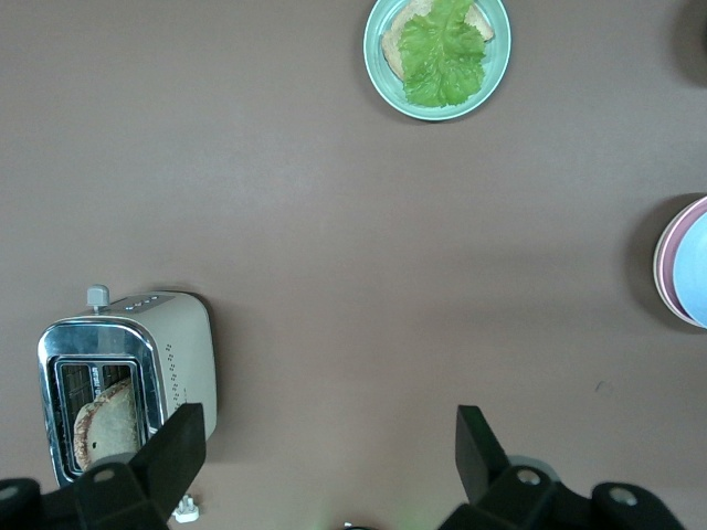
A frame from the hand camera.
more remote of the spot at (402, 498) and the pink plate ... spot at (402, 498)
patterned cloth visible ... false
